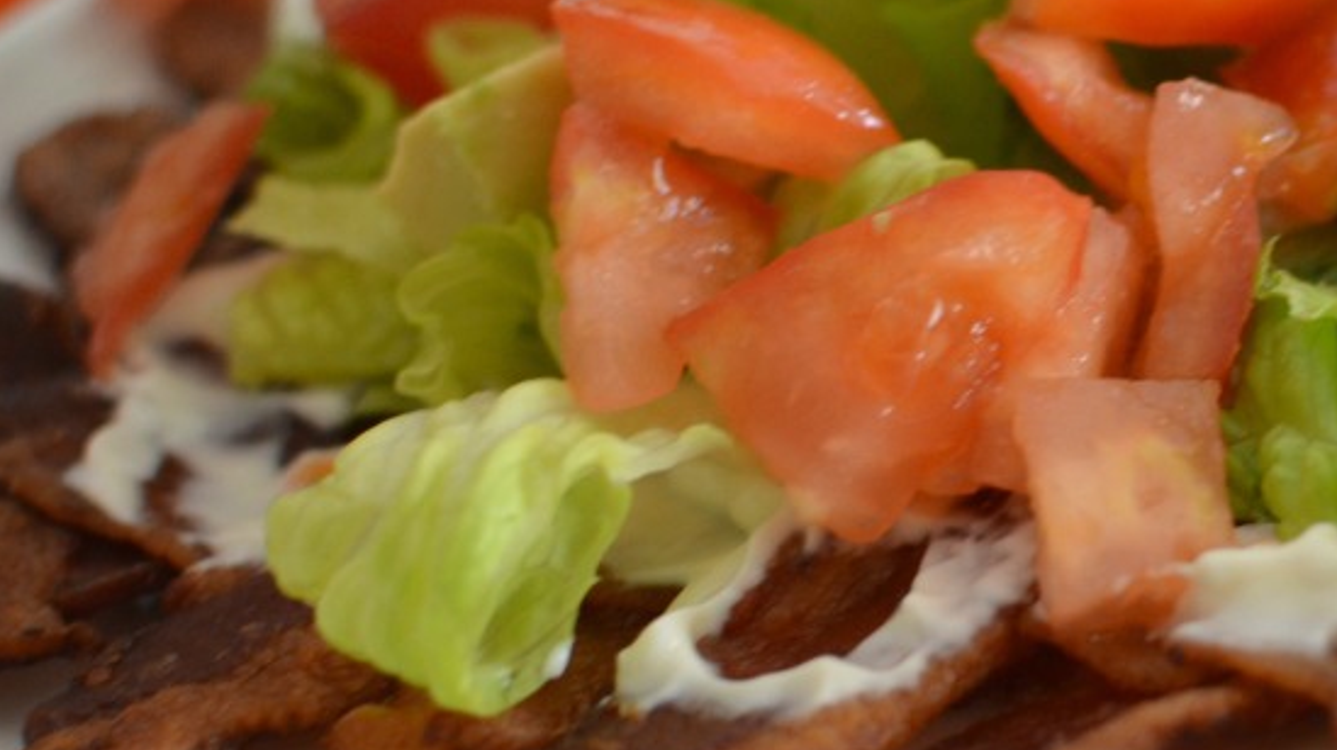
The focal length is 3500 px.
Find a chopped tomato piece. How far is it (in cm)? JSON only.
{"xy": [892, 342], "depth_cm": 33.7}
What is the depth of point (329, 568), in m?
0.343
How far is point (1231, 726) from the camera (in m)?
0.315
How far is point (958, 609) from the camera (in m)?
0.331
